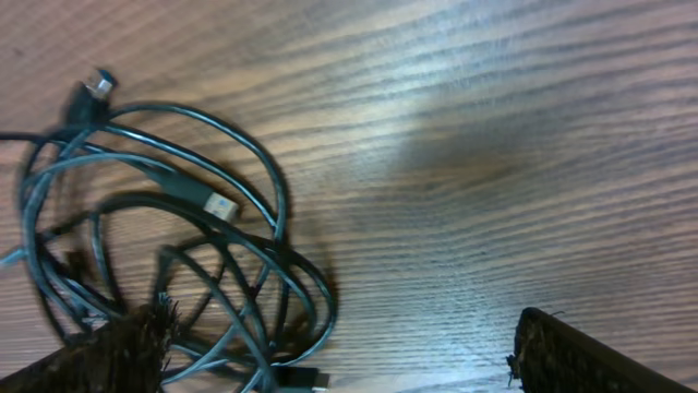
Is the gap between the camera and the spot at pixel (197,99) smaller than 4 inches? No.
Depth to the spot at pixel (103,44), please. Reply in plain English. Its depth is about 7.1 inches.
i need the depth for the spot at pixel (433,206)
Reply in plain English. About 6.0 inches.
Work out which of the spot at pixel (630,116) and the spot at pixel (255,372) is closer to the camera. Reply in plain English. The spot at pixel (630,116), by the look of it.
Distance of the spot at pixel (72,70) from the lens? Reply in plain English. Estimated at 7.4 inches.
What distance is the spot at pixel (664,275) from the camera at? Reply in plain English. Its depth is about 5.3 inches.
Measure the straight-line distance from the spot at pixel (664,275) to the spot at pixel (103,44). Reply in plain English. Estimated: 10.8 inches.
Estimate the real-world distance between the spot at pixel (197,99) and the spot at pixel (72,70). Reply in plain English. Somewhere around 3.1 inches.
